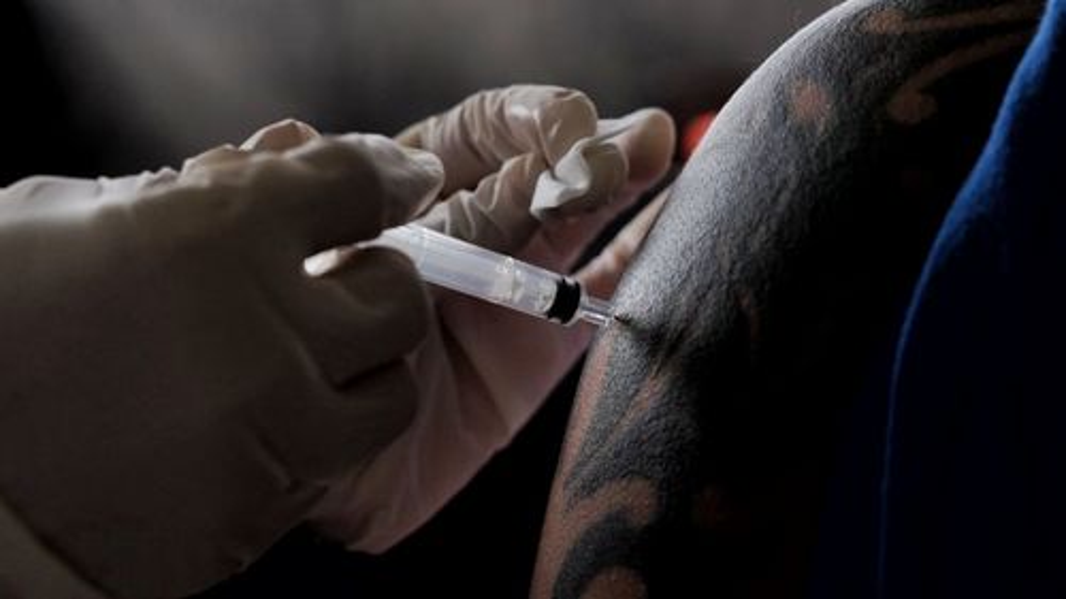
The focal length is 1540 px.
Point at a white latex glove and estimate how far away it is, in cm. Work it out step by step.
Location: (489, 337)
Edge pixels: (378, 551), (587, 99)
Span in pixels = sqrt((587 - 378)**2 + (551 - 99)**2) = 498 px
Physical span ~ 12.0 cm
Distance = focal length * physical span / span in pixels = 1540 * 12.0 / 498 = 37.1 cm
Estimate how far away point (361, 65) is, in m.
0.500
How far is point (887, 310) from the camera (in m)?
0.269
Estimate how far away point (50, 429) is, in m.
0.283
